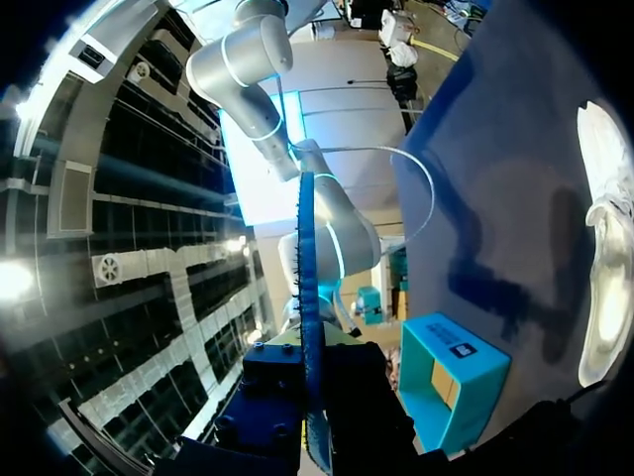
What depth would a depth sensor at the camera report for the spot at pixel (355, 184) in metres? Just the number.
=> 2.08
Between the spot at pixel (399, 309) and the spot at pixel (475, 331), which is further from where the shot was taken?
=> spot at pixel (399, 309)
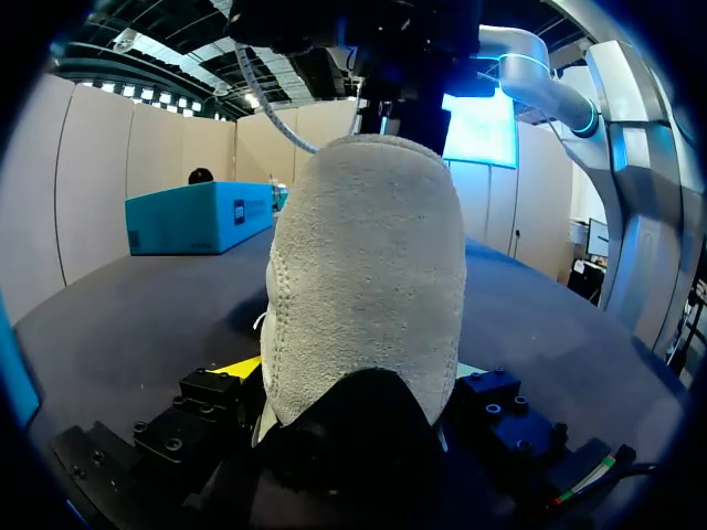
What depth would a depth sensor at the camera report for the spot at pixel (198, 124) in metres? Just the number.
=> 1.75
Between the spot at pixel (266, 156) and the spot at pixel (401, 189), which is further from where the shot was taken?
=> spot at pixel (266, 156)
